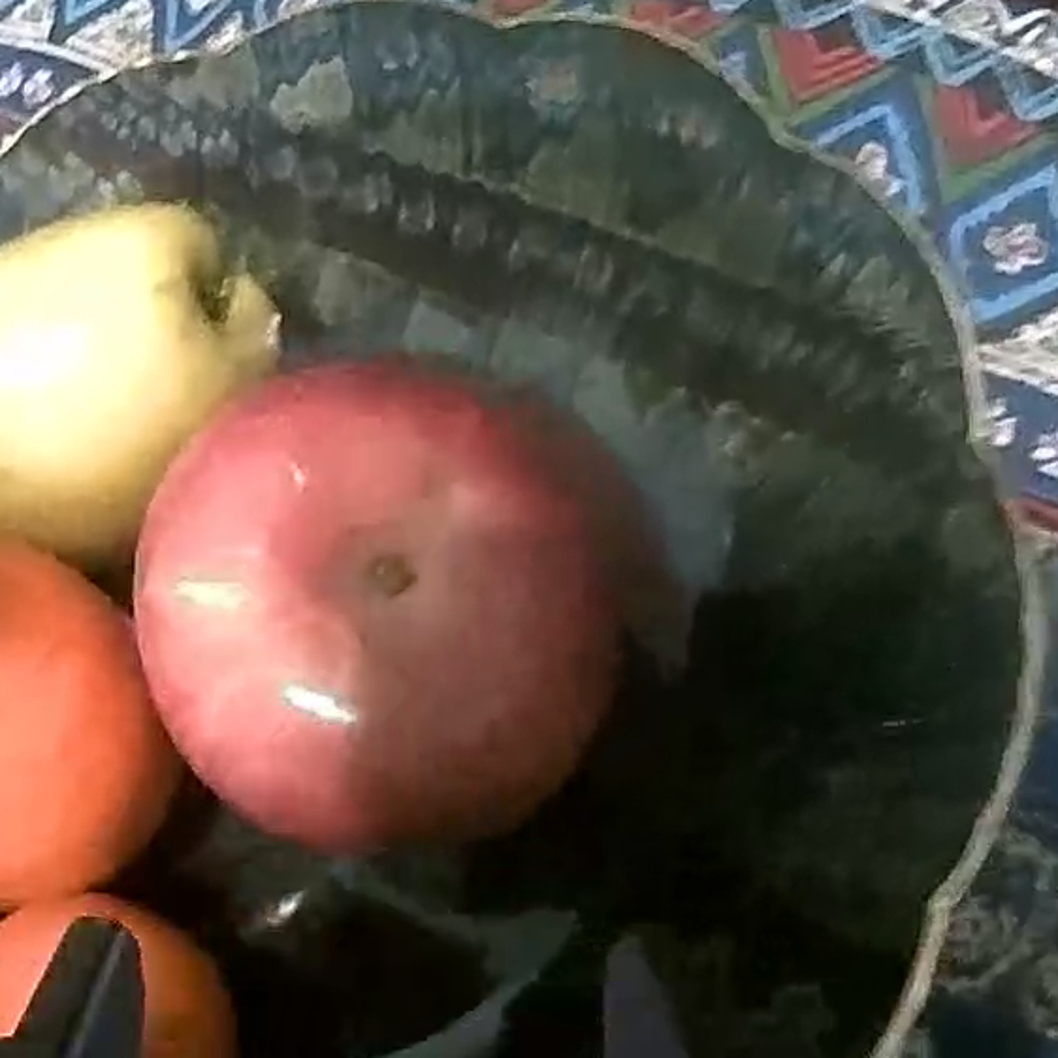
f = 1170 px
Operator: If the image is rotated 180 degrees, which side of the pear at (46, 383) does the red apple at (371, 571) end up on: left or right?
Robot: Left.
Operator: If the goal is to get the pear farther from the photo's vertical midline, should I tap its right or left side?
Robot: Right.
